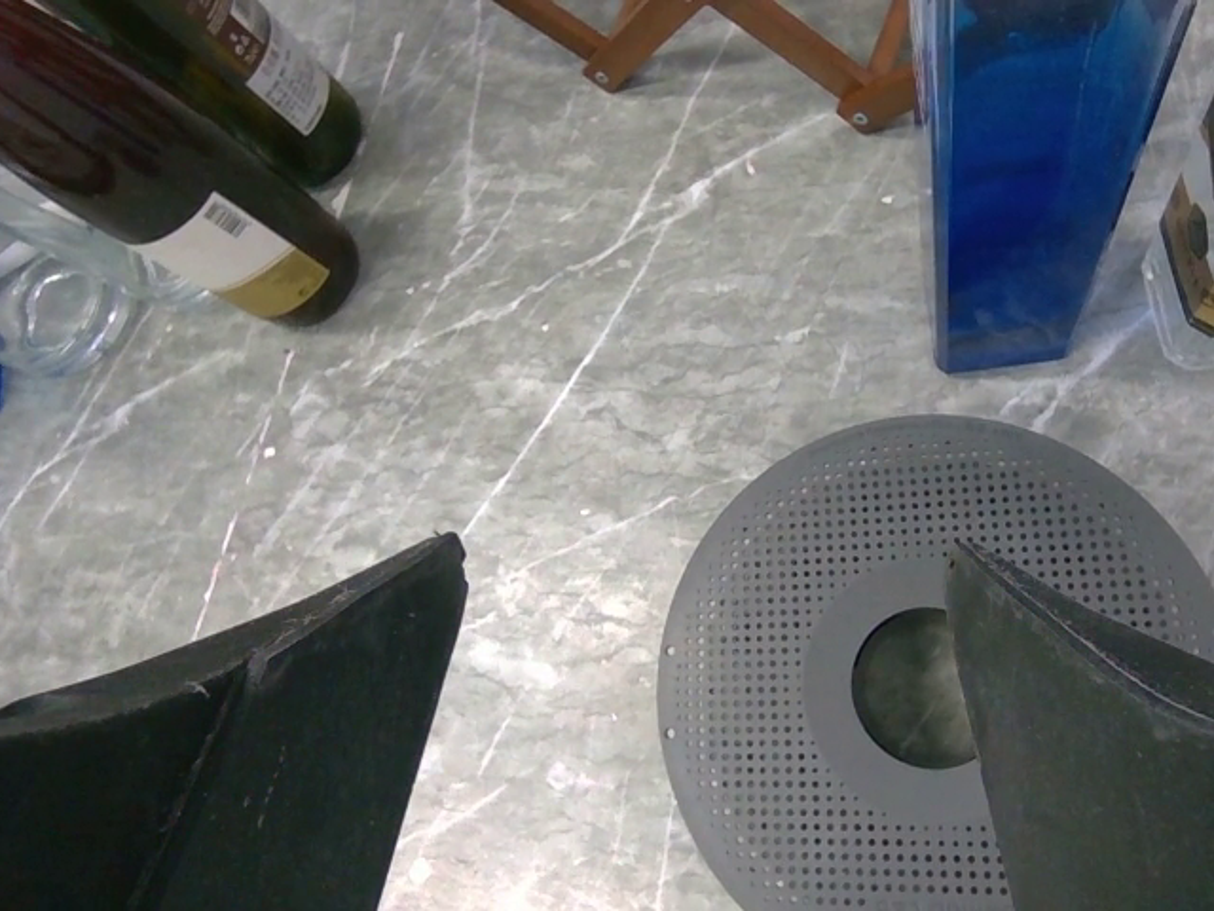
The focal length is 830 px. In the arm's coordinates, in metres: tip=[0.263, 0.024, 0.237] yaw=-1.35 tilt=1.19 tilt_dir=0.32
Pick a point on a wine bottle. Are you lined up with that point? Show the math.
Wine bottle: pixel (65, 114)
Where the gripper would land if it went straight down: (831, 634)
Offset right in the image ≈ -0.290 m
Offset up in the image ≈ 0.205 m
Image right, in the arm's axes = (cos(yaw), sin(yaw)) = (cos(-1.35), sin(-1.35)) = (0.219, -0.976)
Image up, in the arm's axes = (-sin(yaw), cos(yaw)) = (0.976, 0.219)
Move = offset right · image right + offset up · image up = -0.290 · (0.219, -0.976) + 0.205 · (0.976, 0.219) = (0.137, 0.328) m
Goal = tip + move = (0.263, 0.024) + (0.137, 0.328) = (0.400, 0.352) m
Length of the move = √(0.137² + 0.328²) = 0.355 m
Lined up (within 0.02 m)? 0.355 ≥ 0.02, so no
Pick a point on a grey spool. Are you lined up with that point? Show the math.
Grey spool: pixel (831, 826)
Where the gripper would land if it went straight down: (831, 634)
Offset right in the image ≈ -0.002 m
Offset up in the image ≈ -0.065 m
Image right, in the arm's axes = (cos(yaw), sin(yaw)) = (cos(-1.35), sin(-1.35)) = (0.219, -0.976)
Image up, in the arm's axes = (-sin(yaw), cos(yaw)) = (0.976, 0.219)
Move = offset right · image right + offset up · image up = -0.002 · (0.219, -0.976) + (-0.065) · (0.976, 0.219) = (-0.064, -0.012) m
Goal = tip + move = (0.263, 0.024) + (-0.064, -0.012) = (0.199, 0.012) m
Length of the move = √((-0.064)² + (-0.012)²) = 0.065 m
Lined up (within 0.02 m)? 0.065 ≥ 0.02, so no
